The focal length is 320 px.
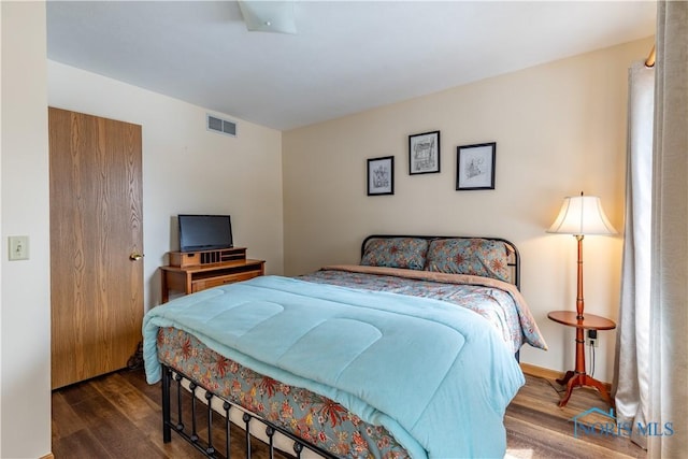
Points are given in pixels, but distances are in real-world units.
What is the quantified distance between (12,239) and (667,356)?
2386 millimetres

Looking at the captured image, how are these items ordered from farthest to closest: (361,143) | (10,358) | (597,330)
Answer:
(361,143) → (597,330) → (10,358)

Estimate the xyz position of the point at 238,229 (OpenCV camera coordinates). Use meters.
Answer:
(-1.27, 0.00, 3.80)

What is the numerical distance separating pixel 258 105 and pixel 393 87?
1.45 metres

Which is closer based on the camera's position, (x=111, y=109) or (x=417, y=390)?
(x=417, y=390)

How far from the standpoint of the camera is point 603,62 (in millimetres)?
2283

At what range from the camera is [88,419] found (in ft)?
6.39

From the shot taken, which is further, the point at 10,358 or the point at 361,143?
the point at 361,143

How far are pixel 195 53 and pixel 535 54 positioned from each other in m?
2.53

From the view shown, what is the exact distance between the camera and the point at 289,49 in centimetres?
230

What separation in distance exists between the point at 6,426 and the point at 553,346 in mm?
3327

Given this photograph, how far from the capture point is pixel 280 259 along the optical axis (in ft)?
14.2

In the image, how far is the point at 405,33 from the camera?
211 cm

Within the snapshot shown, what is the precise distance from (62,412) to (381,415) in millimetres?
2323

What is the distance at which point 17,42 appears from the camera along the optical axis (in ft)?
4.69

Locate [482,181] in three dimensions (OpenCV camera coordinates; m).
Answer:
(1.22, -0.43, 2.79)

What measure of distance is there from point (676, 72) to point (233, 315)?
63.8 inches

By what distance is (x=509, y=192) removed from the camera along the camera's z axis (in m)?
2.68

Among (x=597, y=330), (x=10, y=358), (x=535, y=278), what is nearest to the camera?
(x=10, y=358)

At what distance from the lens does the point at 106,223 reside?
2547 millimetres

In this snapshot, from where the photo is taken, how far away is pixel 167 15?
6.28ft

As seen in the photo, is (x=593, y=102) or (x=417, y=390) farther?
(x=593, y=102)

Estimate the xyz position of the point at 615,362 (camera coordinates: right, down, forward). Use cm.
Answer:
(173, 85, 203)
